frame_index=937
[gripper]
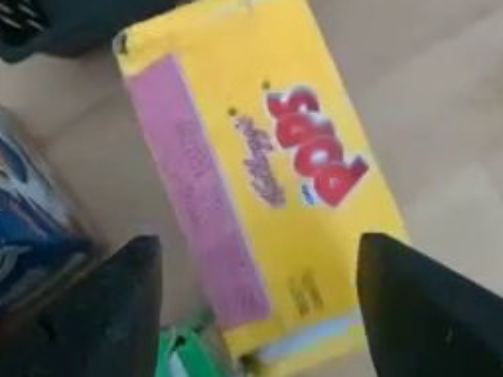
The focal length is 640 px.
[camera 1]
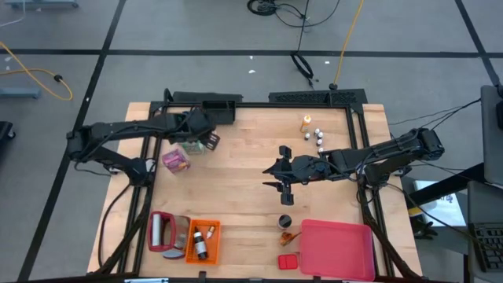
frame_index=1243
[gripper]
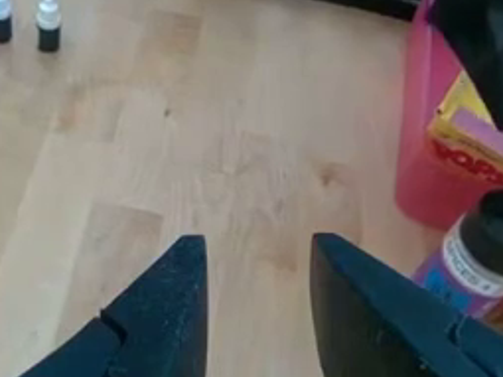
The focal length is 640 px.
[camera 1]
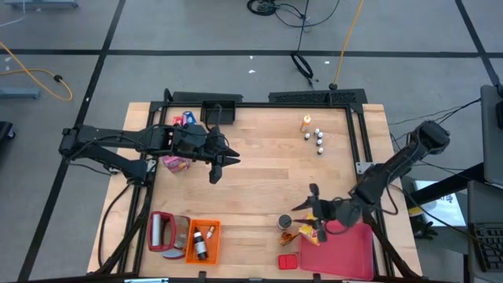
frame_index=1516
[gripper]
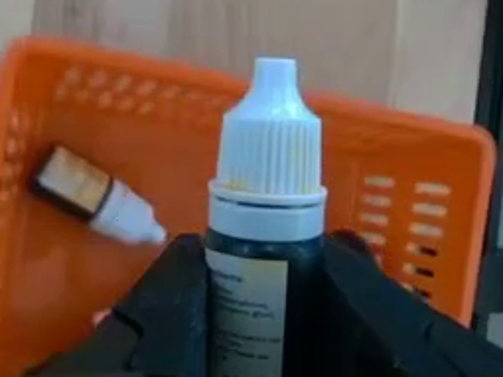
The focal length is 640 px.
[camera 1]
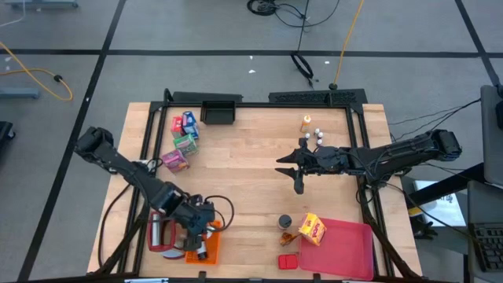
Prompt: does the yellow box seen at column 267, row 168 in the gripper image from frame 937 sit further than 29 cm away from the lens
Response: No.

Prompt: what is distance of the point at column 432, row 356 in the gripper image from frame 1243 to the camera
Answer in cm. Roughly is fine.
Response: 7 cm.

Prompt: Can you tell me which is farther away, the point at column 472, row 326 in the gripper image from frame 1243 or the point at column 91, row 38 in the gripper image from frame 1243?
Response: The point at column 91, row 38 in the gripper image from frame 1243.

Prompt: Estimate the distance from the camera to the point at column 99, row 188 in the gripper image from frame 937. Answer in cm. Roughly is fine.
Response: 25 cm.

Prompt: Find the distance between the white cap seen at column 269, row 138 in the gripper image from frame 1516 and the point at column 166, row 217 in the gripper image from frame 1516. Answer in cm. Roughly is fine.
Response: 14 cm.

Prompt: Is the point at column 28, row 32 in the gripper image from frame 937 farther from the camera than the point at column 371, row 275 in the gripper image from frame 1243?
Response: Yes.

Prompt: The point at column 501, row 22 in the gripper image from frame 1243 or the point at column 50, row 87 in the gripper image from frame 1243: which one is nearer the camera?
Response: The point at column 501, row 22 in the gripper image from frame 1243.

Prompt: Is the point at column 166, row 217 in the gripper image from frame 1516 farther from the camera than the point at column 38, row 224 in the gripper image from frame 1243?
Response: No.

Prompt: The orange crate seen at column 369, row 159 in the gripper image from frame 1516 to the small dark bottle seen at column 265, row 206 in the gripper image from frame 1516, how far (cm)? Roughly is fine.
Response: 16 cm.

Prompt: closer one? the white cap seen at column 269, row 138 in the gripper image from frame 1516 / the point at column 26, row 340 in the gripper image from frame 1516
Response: The white cap seen at column 269, row 138 in the gripper image from frame 1516.

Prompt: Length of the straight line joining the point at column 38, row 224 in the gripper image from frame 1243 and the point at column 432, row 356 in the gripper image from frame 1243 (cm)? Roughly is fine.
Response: 37 cm.

